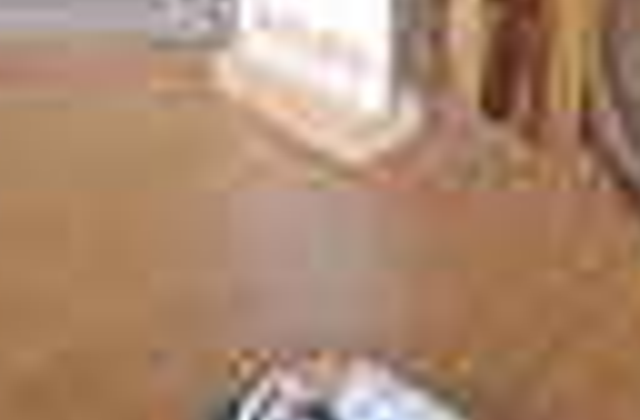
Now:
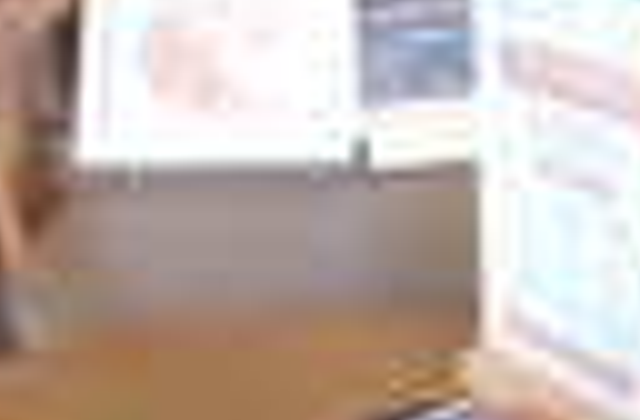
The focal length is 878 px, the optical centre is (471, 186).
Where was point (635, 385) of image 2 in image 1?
[364, 62]
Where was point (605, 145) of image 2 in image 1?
out of view
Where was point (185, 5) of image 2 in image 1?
out of view
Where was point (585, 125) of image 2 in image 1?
out of view
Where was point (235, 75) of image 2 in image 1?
out of view
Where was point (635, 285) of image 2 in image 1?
out of view
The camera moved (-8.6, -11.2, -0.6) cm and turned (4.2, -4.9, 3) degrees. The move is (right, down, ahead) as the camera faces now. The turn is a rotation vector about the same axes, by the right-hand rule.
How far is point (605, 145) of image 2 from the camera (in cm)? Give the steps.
In image 1: out of view, so can't triangulate
Depth by eye ≈ 33.6 cm
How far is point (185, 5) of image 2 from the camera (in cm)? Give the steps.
In image 1: out of view, so can't triangulate
Depth by eye ≈ 86.9 cm
